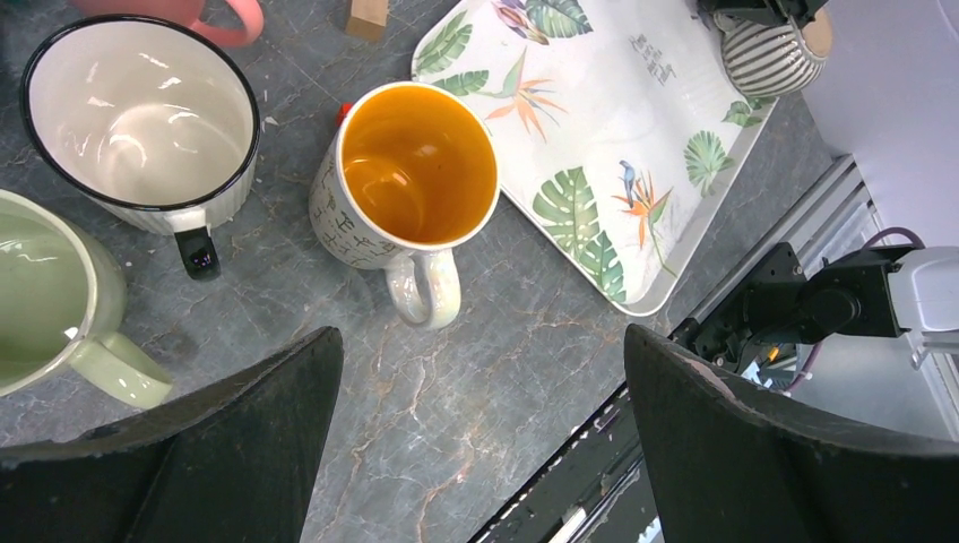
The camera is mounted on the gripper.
Suppose the right side of the image were blacked out. Would the green mug near (61, 277) be hidden?
no
Consider two statements: the handle near (428, 316) is to the right of the green mug near (61, 277), and the handle near (428, 316) is to the left of the green mug near (61, 277). Which statement holds, the first claim or the second claim?
the first claim
